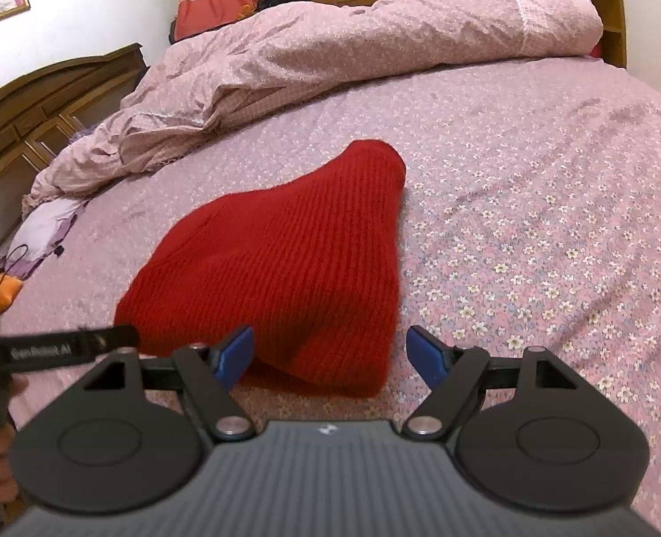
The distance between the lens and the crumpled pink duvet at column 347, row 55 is 58.8 cm.
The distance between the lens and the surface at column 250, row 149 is 58.6 cm.
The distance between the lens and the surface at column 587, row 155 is 27.8 cm.
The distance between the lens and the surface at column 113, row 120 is 81.9 cm.
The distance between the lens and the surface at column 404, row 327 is 23.7 cm.
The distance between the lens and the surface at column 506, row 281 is 23.1 cm.
